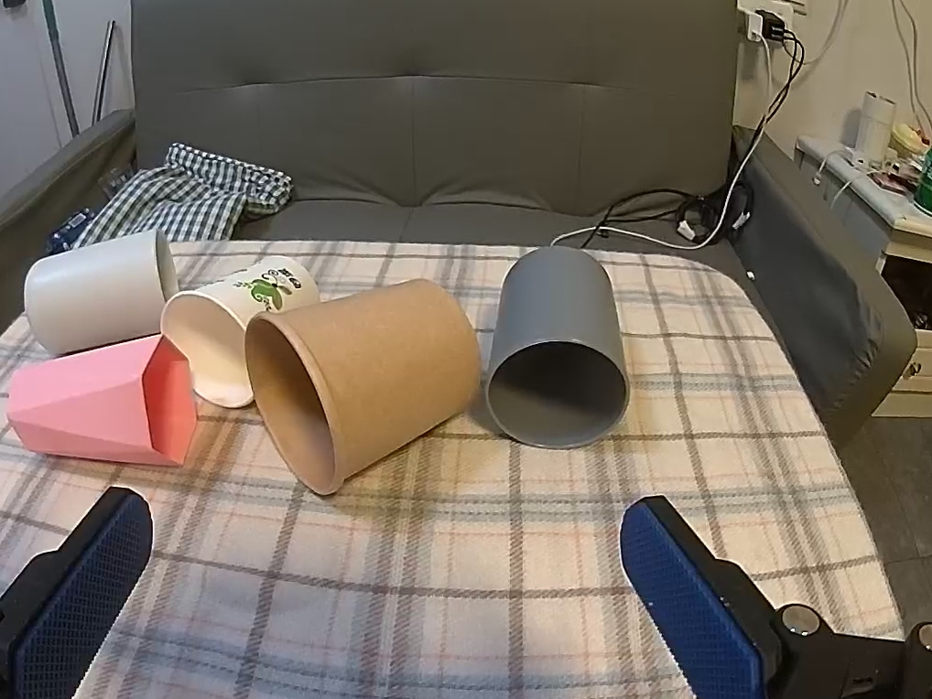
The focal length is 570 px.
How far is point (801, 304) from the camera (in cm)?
62.7
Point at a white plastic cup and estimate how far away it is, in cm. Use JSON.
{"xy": [203, 322], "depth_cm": 29.4}
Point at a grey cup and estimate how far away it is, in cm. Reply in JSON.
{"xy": [554, 380], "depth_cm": 31.3}
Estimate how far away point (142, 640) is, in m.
0.197
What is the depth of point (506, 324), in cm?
28.2
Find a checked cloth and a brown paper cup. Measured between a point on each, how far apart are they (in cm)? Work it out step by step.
Checked cloth: pixel (167, 189), depth ≈ 91.9 cm
Brown paper cup: pixel (355, 375), depth ≈ 22.6 cm
Difference across the image ≈ 46.1 cm
Depth difference = 91.9 - 22.6 = 69.3 cm
Straight-line distance = √(difference across the image² + depth difference²) = √(46.1² + 69.3²) = 83.2 cm
